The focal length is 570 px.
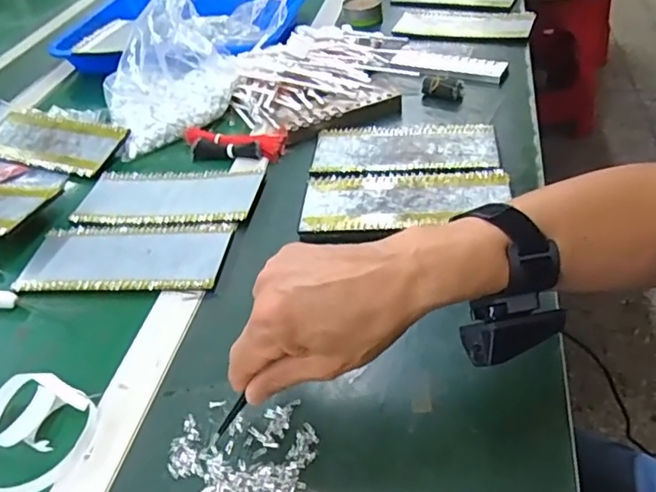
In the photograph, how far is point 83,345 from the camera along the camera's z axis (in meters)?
0.481

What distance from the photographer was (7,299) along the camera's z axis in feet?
1.715

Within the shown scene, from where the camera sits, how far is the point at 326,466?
37.3cm

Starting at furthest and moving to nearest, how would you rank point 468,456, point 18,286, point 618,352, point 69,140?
point 618,352, point 69,140, point 18,286, point 468,456

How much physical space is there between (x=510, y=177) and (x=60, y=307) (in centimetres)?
44.1

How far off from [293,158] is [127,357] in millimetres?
291

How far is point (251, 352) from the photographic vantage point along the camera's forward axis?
33.4 centimetres

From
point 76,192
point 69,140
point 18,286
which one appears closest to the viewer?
point 18,286

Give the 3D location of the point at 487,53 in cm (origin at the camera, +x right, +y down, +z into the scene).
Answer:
(21.7, -26.3, 77.1)

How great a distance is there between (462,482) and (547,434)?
0.065 m

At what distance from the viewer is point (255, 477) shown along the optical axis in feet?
1.220

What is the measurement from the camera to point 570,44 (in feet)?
6.057

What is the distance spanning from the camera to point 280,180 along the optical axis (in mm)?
616

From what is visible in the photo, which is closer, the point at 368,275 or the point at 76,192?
the point at 368,275

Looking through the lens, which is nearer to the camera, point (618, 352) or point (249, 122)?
point (249, 122)

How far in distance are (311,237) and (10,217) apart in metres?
0.306

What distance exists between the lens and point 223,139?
2.209ft

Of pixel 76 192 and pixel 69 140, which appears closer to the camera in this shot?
pixel 76 192

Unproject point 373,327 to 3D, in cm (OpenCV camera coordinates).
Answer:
(2.6, 4.7, 32.6)

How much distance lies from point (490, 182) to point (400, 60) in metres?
0.293

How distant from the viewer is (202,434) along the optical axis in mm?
401

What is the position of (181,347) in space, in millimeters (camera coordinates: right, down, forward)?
(-119, 83, 463)

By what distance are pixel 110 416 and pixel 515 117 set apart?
0.521 m
